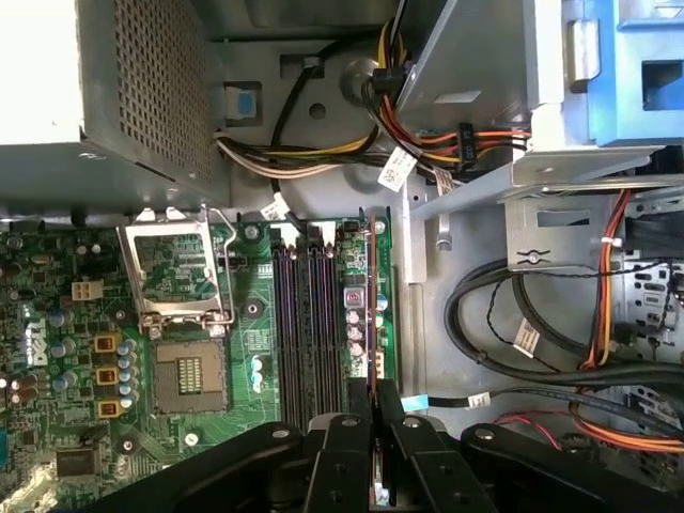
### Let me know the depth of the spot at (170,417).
about 24.2 centimeters

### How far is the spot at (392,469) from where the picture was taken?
about 11.2 centimeters

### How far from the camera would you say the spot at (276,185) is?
about 24.2 centimeters

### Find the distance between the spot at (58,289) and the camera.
about 23.8 centimeters

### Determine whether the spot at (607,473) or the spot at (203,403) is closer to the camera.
the spot at (607,473)

